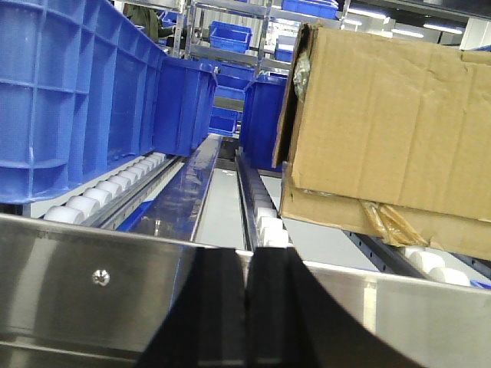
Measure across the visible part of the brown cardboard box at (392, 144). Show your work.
True size ~ 15.6 cm
Endpoints: (383, 203), (409, 41)
Size in the image = sqrt((409 - 383)**2 + (203 - 41)**2) = 164 px
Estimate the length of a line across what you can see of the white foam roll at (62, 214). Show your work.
True size ~ 2.7 cm
Endpoints: (47, 212), (84, 217)
Size in the image = sqrt((84 - 47)**2 + (217 - 212)**2) = 37 px
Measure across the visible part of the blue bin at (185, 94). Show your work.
True size ~ 17.5 cm
Endpoints: (179, 154), (190, 59)
Size in the image = sqrt((190 - 179)**2 + (154 - 59)**2) = 96 px
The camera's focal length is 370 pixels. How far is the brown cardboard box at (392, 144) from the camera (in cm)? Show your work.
Distance from the camera = focal length * true size / size in the image = 370 * 15.6 / 164 = 35.2 cm
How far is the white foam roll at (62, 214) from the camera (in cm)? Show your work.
Distance from the camera = focal length * true size / size in the image = 370 * 2.7 / 37 = 27.0 cm
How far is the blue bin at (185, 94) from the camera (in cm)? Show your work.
Distance from the camera = focal length * true size / size in the image = 370 * 17.5 / 96 = 67.4 cm
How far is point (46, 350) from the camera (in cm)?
22.0
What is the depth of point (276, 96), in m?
0.772
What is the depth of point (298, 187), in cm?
37.1
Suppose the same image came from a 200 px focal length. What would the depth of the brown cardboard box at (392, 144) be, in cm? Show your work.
Distance from the camera = focal length * true size / size in the image = 200 * 15.6 / 164 = 19.0 cm
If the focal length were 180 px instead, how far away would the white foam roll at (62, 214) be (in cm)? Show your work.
Distance from the camera = focal length * true size / size in the image = 180 * 2.7 / 37 = 13.1 cm
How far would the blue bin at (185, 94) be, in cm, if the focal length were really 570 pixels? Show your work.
Distance from the camera = focal length * true size / size in the image = 570 * 17.5 / 96 = 103.9 cm
